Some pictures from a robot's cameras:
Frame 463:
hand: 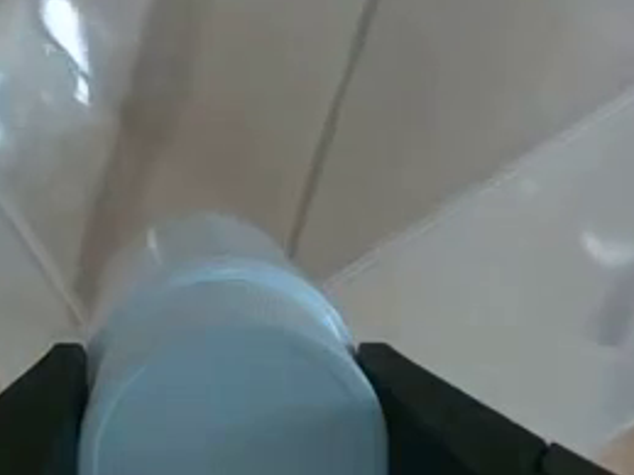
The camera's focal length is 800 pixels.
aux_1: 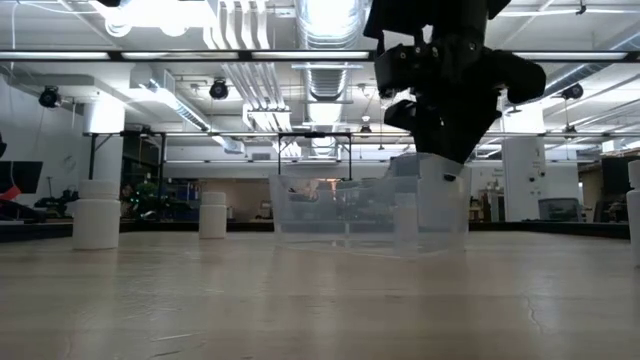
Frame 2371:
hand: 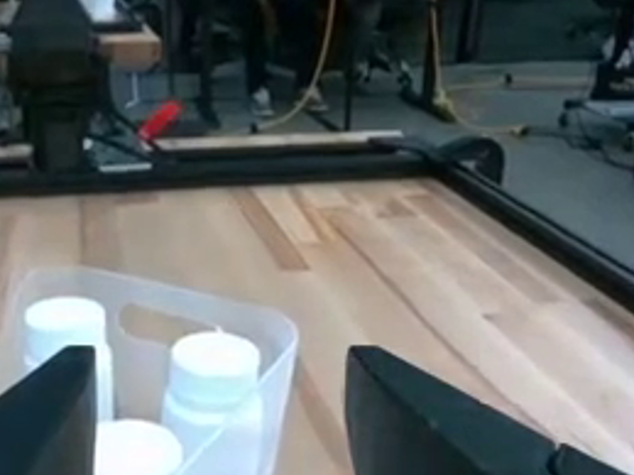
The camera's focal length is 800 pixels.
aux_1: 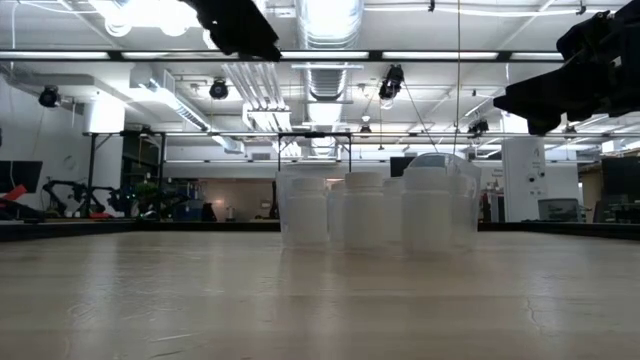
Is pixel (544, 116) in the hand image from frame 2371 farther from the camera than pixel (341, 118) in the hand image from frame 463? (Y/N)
Y

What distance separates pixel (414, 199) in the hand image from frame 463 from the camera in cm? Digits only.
18.8

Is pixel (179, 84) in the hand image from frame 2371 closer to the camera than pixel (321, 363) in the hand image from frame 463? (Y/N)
N

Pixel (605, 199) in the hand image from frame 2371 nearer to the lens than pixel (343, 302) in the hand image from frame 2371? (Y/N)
N

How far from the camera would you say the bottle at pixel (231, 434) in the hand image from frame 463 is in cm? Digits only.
8.7

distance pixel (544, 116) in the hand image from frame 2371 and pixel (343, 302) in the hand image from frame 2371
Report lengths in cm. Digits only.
405.4

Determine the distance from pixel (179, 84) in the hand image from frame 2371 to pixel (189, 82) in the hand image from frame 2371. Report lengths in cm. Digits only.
5.2

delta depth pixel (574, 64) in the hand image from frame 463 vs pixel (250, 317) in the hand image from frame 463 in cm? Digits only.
10.3

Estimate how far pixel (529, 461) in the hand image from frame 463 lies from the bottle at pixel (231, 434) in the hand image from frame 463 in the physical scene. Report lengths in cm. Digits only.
3.0

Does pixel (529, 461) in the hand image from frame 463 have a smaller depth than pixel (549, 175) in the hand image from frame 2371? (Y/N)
Y

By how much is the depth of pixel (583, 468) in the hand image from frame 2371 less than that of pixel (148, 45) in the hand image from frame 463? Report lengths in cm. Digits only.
9.1

